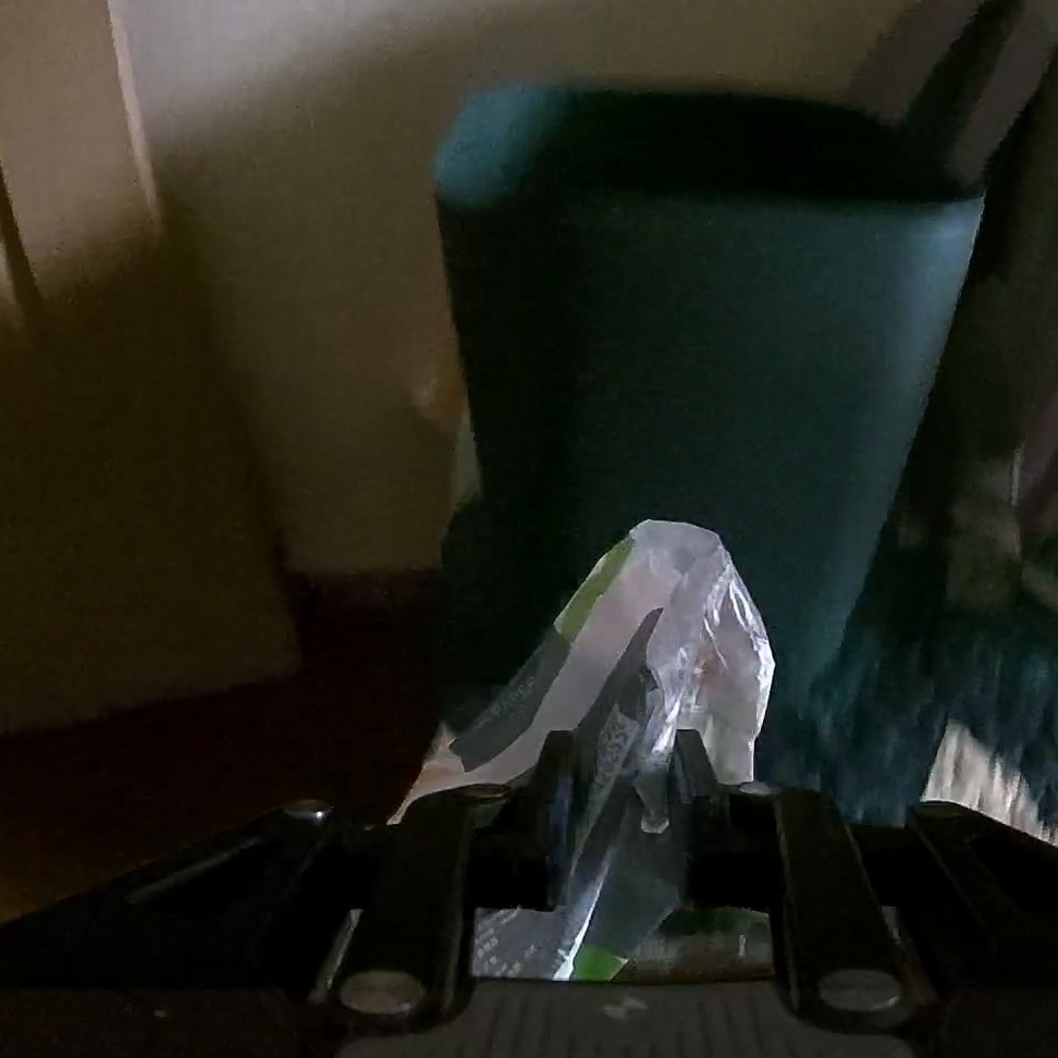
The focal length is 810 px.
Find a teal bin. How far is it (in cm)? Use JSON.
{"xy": [705, 295], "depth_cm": 26.5}
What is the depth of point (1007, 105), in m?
0.410
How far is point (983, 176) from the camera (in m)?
0.425
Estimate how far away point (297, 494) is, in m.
0.848
